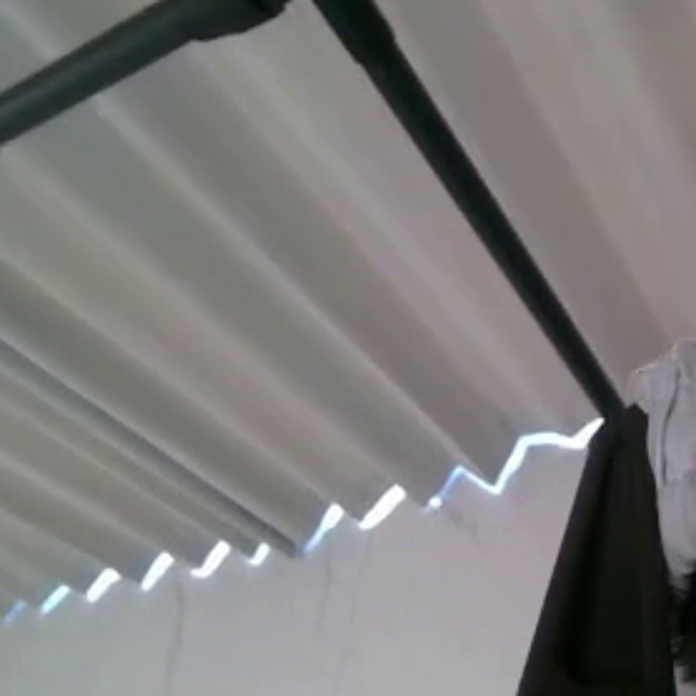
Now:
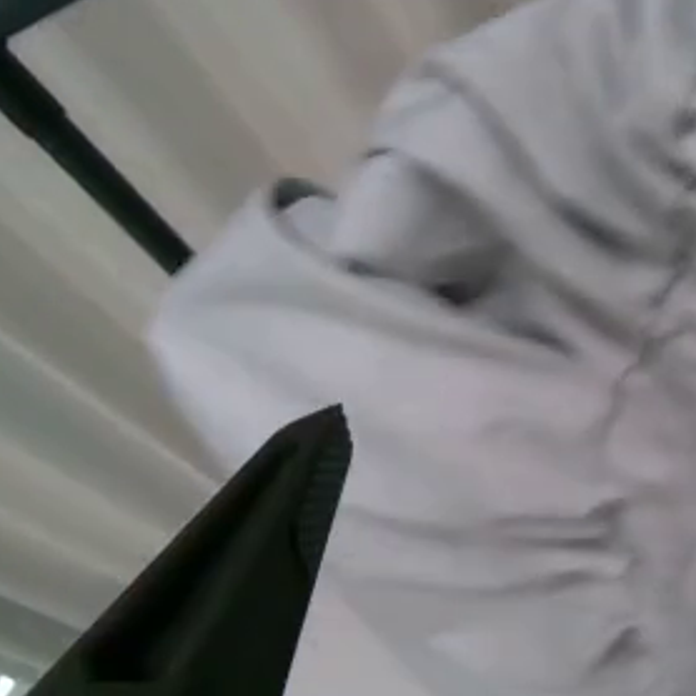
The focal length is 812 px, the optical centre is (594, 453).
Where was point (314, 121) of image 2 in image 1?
[573, 44]
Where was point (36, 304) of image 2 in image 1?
[290, 208]
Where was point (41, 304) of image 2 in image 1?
[294, 208]
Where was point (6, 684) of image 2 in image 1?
[223, 549]
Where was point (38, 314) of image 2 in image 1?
[291, 218]
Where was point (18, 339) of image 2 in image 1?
[271, 240]
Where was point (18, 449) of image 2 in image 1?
[259, 342]
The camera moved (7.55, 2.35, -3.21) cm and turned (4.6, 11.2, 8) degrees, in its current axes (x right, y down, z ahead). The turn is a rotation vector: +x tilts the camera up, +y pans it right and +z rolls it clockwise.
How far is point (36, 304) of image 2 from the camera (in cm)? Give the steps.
Match in image 1: (290, 208)
Lens distortion: too large to triangulate
Estimated depth: about 118.1 cm
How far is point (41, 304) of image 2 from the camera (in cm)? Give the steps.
Match in image 1: (294, 208)
Lens distortion: too large to triangulate
Estimated depth: about 118.2 cm
